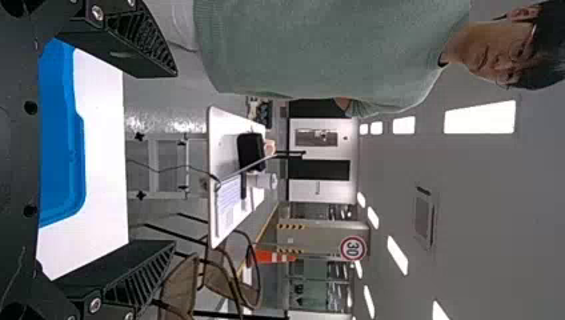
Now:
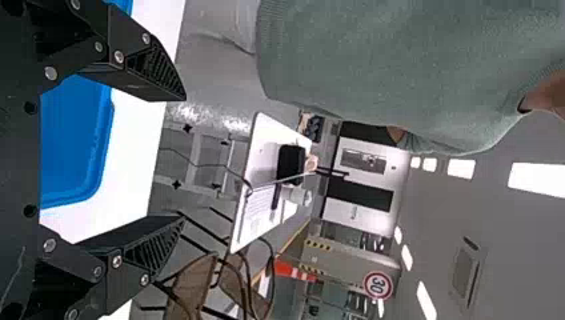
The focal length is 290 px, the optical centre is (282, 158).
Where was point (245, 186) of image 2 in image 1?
[213, 180]
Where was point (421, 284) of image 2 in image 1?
[390, 237]
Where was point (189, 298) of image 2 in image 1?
[179, 304]
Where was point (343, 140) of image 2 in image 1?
[293, 121]
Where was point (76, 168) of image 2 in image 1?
[58, 186]
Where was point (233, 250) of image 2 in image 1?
[214, 244]
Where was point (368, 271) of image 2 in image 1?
[341, 238]
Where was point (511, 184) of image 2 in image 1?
[446, 131]
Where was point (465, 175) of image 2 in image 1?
[408, 131]
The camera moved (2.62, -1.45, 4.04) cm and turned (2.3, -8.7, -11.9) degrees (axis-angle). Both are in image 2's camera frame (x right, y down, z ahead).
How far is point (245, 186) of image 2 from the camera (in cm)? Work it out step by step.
Same point in image 1: (213, 180)
Lens distortion: small
Without the rotation = (213, 180) rotated by (-2.3, 8.7, 11.9) degrees = (254, 181)
Shift in x = 254 - 245 = 9 px, too small to triangulate
Depth ≈ 116.7 cm
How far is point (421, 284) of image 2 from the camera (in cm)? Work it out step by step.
Same point in image 1: (390, 237)
Lens distortion: small
Without the rotation = (390, 237) rotated by (-2.3, 8.7, 11.9) degrees = (423, 283)
Shift in x = 423 - 421 = 2 px, too small to triangulate
Depth ≈ 526.0 cm
